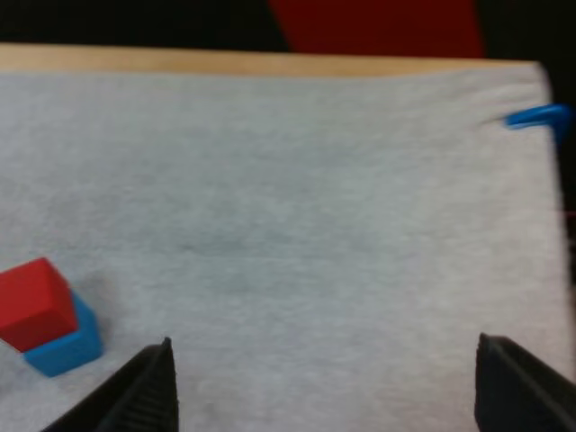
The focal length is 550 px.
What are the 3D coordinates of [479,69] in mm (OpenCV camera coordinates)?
(178, -150, 533)

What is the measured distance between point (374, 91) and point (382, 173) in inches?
3.83

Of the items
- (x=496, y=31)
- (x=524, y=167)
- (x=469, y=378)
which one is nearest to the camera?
(x=469, y=378)

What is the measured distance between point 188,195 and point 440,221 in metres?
0.213

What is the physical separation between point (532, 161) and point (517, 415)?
0.427 meters

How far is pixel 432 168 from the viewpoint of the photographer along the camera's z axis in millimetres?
476

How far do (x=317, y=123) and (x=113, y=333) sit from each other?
254mm

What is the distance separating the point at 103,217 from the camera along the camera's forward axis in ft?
1.532

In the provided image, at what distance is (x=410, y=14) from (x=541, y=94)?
387 millimetres

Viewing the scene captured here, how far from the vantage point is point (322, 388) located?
38.2 cm

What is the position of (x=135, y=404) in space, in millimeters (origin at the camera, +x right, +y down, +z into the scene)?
(-26, 30, 91)

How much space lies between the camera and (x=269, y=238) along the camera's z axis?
0.448 m

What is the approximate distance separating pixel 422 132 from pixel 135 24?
23.14 inches

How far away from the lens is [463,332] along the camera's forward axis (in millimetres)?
398

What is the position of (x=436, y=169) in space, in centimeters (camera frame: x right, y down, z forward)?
(12.2, -4.8, 47.5)

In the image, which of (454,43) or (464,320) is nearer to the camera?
(464,320)

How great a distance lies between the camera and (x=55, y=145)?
0.512 metres

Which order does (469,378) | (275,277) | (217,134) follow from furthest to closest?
(217,134), (275,277), (469,378)

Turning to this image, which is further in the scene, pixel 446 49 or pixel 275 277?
pixel 446 49

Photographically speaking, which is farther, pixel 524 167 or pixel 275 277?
pixel 524 167

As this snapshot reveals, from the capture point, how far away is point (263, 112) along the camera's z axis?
521mm

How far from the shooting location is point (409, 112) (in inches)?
20.12

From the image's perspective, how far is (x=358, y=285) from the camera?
42.1 cm
